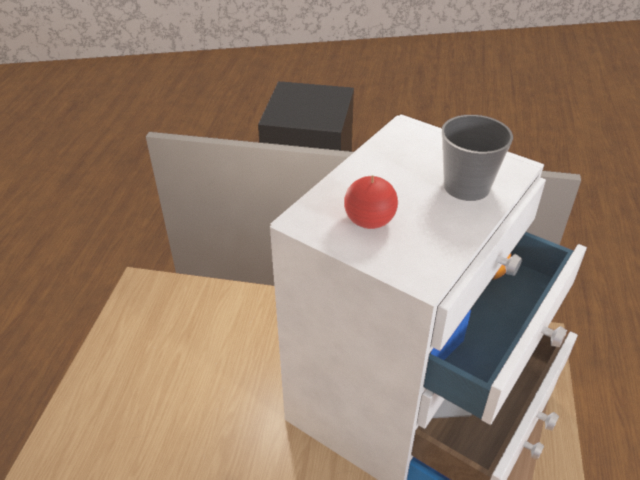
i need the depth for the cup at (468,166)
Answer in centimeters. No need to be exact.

79

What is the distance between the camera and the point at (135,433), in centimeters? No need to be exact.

108

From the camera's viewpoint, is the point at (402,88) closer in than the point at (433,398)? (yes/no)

No.

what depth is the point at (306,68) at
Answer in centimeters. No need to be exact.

341

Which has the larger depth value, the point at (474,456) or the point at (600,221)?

point at (600,221)

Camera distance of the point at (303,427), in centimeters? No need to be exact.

107

